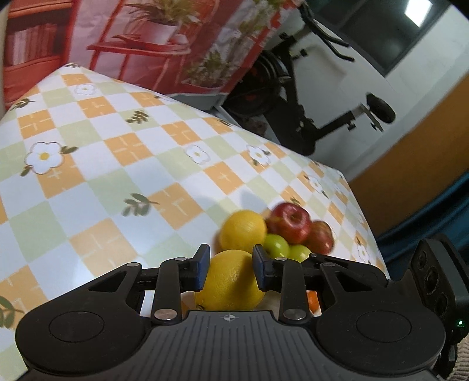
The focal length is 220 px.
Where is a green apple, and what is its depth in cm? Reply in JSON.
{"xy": [275, 246], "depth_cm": 27.0}
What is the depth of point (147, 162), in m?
0.288
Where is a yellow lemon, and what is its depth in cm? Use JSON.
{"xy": [230, 287], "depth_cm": 14.7}
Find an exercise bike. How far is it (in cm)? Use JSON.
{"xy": [256, 95], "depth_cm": 129.7}
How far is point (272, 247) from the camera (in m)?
0.269
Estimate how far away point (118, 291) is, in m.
0.069
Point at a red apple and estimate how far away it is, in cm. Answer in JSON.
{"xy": [289, 221], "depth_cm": 30.0}
